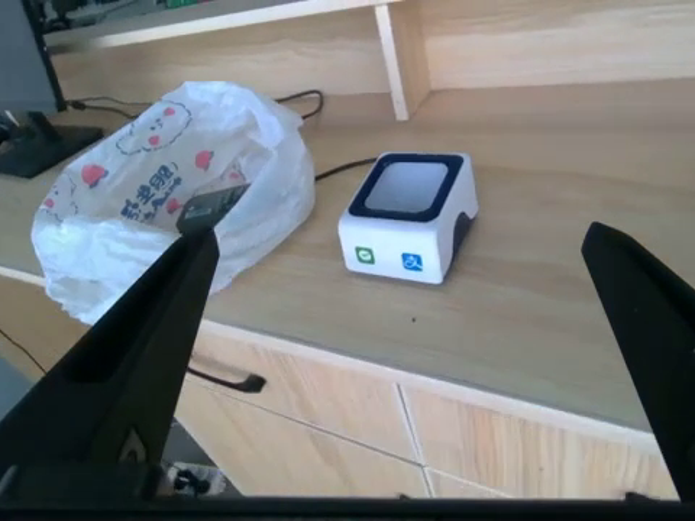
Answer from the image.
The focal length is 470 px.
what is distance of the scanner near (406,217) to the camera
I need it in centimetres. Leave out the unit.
37.6

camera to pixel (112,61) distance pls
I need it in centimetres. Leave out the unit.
96.8

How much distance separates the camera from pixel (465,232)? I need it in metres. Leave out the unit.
0.419

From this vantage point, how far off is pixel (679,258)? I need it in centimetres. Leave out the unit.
34.2

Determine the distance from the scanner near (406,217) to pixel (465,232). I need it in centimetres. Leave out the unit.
7.3

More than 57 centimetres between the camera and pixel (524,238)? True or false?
false

